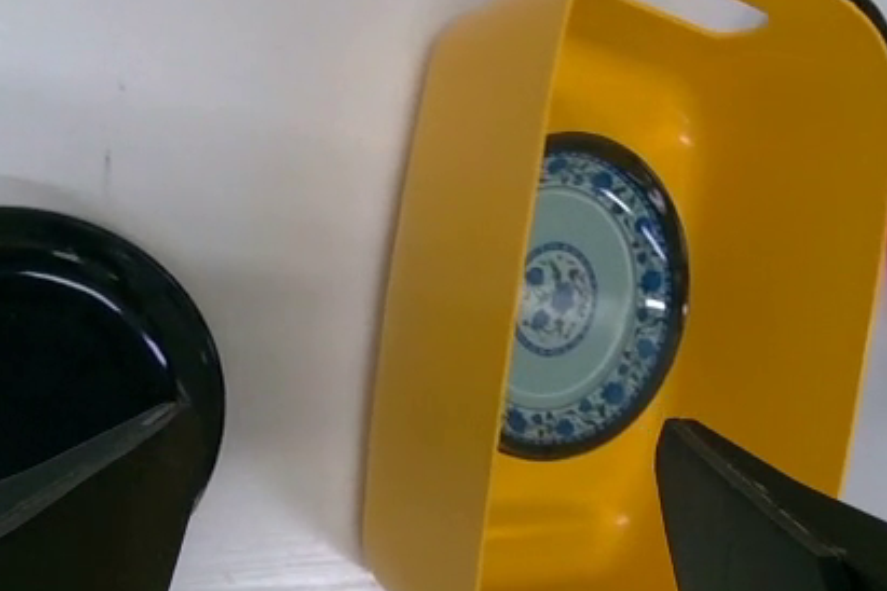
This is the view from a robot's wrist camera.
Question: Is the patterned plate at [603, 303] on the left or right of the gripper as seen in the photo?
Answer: In the photo, the patterned plate is found to the right of the gripper.

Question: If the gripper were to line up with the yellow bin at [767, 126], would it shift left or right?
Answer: The side of the gripper that the yellow bin is on is the right.

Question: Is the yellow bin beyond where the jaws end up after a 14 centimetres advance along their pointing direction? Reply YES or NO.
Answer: YES

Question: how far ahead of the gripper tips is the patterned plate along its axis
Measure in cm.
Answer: The approach depth from the fingertips to the patterned plate is about 19.4 centimetres.

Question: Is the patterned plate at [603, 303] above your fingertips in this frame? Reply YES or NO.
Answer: YES.

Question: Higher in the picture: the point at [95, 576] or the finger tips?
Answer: The finger tips are higher in the picture.

